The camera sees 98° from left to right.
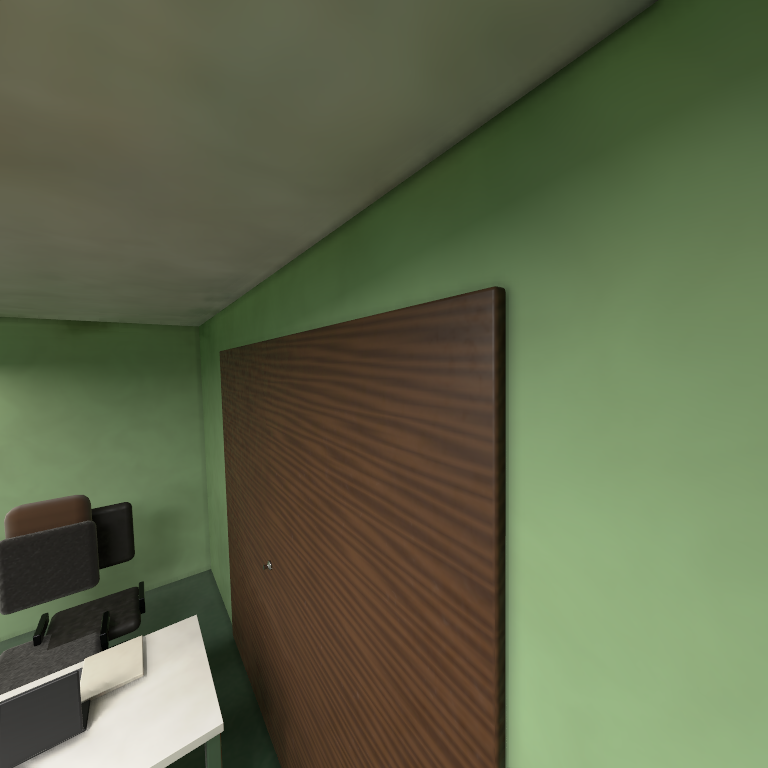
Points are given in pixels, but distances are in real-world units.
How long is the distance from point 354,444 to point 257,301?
125.4 centimetres

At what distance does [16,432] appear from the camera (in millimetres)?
2852

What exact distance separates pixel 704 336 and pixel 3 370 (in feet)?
14.25

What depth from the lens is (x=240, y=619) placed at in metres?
2.55

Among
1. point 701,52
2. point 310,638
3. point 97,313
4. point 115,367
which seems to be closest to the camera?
point 701,52

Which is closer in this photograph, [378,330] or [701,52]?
[701,52]

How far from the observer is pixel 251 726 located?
2123 mm

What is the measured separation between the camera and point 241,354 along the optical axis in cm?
213.6

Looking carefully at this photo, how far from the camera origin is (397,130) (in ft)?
2.21

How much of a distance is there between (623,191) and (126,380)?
13.322ft

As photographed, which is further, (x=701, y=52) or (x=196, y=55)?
(x=196, y=55)

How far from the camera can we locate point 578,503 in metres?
0.55

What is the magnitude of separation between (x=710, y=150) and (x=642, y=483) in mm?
440

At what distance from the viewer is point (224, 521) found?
302.6cm

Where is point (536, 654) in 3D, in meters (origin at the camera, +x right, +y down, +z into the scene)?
(0.289, 0.513, 0.625)

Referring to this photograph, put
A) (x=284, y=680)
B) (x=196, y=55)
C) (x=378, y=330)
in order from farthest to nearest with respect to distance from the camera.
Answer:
1. (x=284, y=680)
2. (x=378, y=330)
3. (x=196, y=55)

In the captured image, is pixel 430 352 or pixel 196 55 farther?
pixel 430 352

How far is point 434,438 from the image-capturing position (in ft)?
2.53

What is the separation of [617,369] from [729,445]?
0.15 metres

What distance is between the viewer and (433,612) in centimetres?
80.3

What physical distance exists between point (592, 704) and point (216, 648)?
323.0 cm

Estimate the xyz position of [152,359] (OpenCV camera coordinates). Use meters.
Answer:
(-2.397, -0.254, 3.413)

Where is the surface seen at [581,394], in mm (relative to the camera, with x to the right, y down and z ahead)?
(323, 17, 539)
